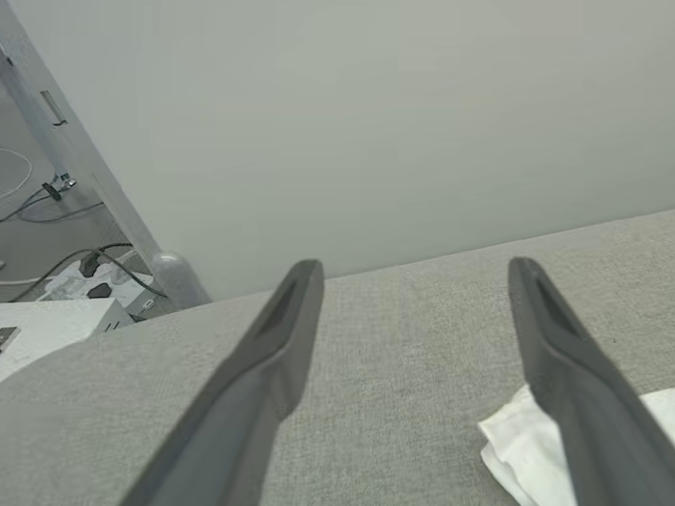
1. How far is point 590,95 located from point 49,10?
A: 1111 millimetres B: 746 millimetres C: 336 millimetres D: 500 millimetres
D
2. Please report the distance between the lens and the sleeve at 533,469.
A: 84 millimetres B: 184 millimetres C: 403 millimetres
B
3. Is point 64,218 in excess of 900 millimetres from the lens?
A: No B: Yes
B
4. is point 184,53 more distant from the lens than point 436,397
A: Yes B: No
A
5. How far back from the lens is point 316,450?
A: 441 millimetres B: 226 millimetres C: 857 millimetres D: 1667 millimetres
B
6. Tell me how far into the scene point 38,36 sits, measured from the camera.
A: 231 millimetres B: 433 millimetres
B
7. Kindly provide the distance between point 316,450 and the sleeve at 533,469.
A: 408 millimetres B: 201 millimetres C: 99 millimetres D: 828 millimetres
C
